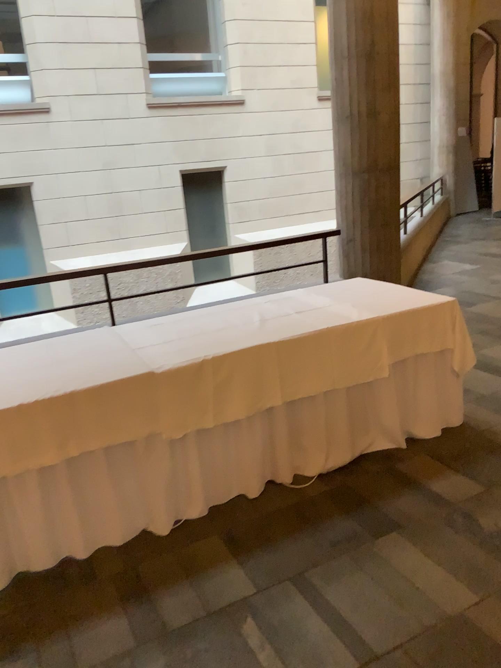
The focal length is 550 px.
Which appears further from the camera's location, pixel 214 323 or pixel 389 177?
pixel 389 177

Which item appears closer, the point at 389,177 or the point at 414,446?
the point at 414,446

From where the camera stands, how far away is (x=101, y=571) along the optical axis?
223 centimetres

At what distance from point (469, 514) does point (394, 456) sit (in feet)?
1.88

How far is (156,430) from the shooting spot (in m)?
2.35

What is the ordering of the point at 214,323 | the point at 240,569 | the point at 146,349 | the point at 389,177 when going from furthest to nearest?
the point at 389,177 → the point at 214,323 → the point at 146,349 → the point at 240,569

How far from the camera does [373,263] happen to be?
15.1ft

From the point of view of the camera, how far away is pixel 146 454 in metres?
2.38

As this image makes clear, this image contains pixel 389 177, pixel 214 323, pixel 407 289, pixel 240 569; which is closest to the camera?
pixel 240 569

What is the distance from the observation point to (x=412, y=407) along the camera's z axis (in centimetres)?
300

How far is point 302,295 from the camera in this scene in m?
3.40

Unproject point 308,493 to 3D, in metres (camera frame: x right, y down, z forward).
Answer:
(0.28, 0.79, 2.63)

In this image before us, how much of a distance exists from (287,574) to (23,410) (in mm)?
1187

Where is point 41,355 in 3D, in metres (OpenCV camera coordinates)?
(-0.98, 0.13, 2.61)

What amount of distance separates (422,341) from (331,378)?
1.94 ft

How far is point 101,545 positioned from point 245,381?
93cm

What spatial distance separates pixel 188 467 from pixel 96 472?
41cm

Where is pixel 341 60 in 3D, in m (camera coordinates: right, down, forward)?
(0.71, -2.05, 4.26)

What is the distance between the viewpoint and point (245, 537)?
235cm

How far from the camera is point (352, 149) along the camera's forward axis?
4.45 meters

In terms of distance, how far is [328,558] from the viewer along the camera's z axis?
218cm

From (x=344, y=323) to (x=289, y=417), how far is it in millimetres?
531

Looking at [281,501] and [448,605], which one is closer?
[448,605]
